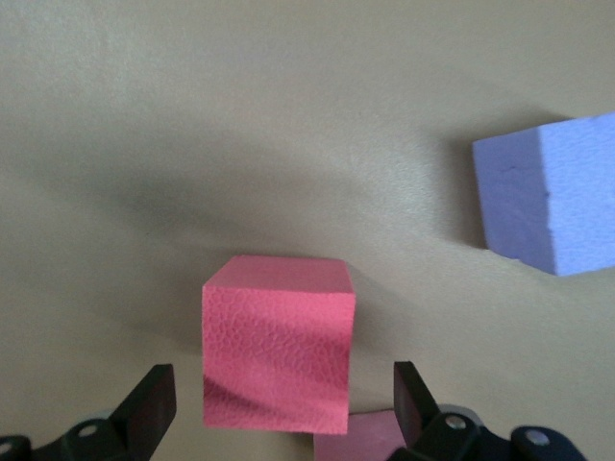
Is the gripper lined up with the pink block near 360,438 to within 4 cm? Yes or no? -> no
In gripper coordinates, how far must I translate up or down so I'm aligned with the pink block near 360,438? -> down by 5.0 cm
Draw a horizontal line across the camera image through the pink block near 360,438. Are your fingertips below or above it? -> above
